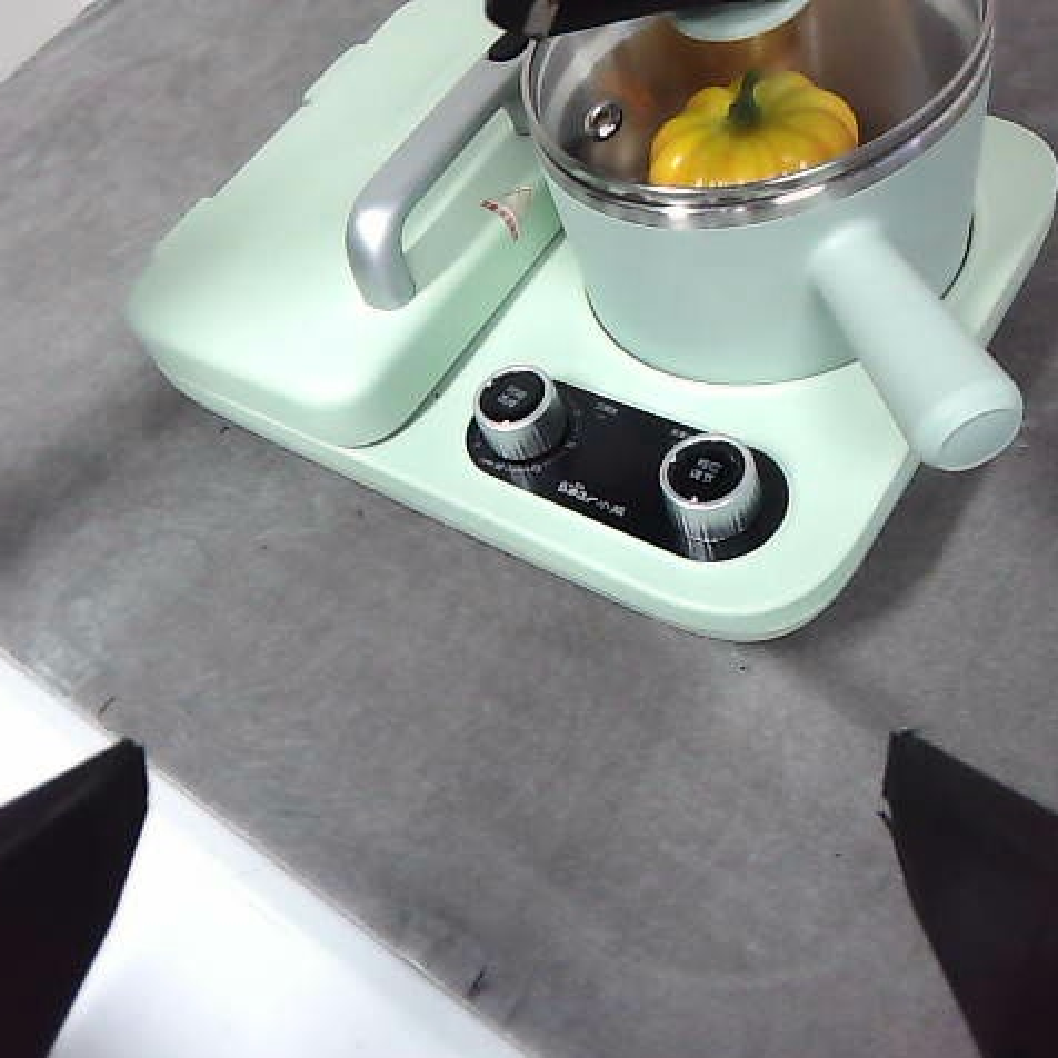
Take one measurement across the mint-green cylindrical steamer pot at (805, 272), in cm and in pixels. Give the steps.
Actual size ≈ 14.2 cm
Edge pixels: (575, 257), (970, 228)
Size in the image = sqrt((970 - 575)^2 + (257 - 228)^2) = 396 px
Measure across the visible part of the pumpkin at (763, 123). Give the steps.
Actual size ≈ 7.4 cm
Edge pixels: (652, 149), (847, 105)
Size in the image = sqrt((847 - 652)^2 + (149 - 105)^2) = 200 px
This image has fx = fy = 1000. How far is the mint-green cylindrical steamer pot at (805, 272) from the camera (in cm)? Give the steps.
Distance from the camera = focal length * actual size / size in the image = 1000 * 14.2 / 396 = 35.9 cm
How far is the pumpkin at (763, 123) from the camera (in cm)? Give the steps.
Distance from the camera = focal length * actual size / size in the image = 1000 * 7.4 / 200 = 37.0 cm
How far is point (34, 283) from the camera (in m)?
0.660
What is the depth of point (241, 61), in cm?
73.9
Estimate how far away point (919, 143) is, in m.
0.311
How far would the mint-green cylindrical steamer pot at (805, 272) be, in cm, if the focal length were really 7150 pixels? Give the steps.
Distance from the camera = focal length * actual size / size in the image = 7150 * 14.2 / 396 = 256.4 cm
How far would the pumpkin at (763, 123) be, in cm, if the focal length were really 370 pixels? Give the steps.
Distance from the camera = focal length * actual size / size in the image = 370 * 7.4 / 200 = 13.7 cm
